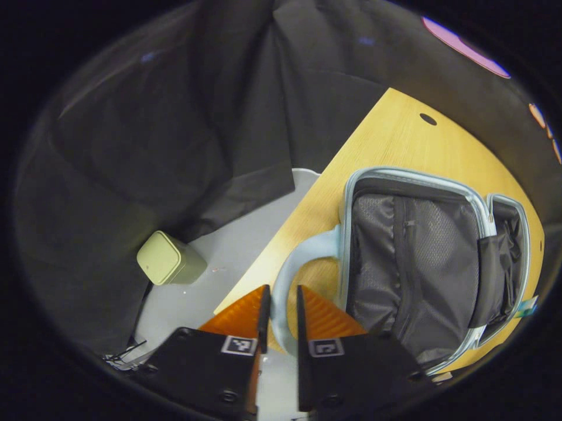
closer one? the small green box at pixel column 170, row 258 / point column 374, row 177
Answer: point column 374, row 177
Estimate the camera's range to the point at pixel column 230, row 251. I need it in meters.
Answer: about 0.916 m
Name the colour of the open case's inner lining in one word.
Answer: Grey
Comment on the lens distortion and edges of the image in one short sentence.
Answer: The view has a wide-angle, fisheye look with dark, rounded edges.
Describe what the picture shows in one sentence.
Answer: A two-fingered gripper reaches toward the handle of an open zipped case on a wooden surface, with a small container off to the left and dark fabric around the scene.
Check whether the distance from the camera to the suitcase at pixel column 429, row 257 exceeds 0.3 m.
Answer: no
